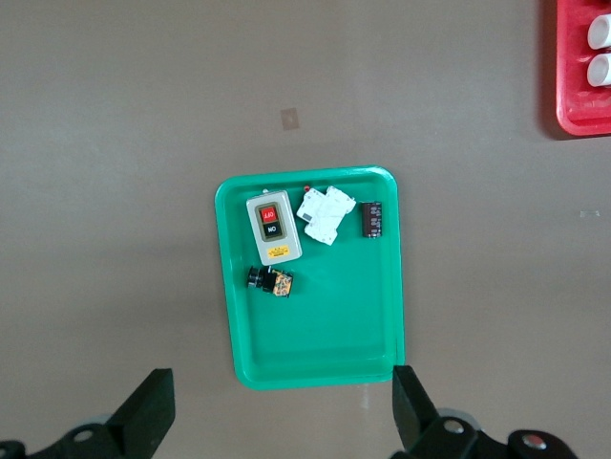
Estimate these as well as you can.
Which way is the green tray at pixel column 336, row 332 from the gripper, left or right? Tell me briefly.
Should be right.
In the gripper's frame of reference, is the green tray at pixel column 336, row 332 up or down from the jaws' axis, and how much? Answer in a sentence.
It's 13.2 centimetres down in the gripper's frame.
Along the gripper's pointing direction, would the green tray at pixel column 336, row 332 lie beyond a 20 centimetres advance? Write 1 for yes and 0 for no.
1
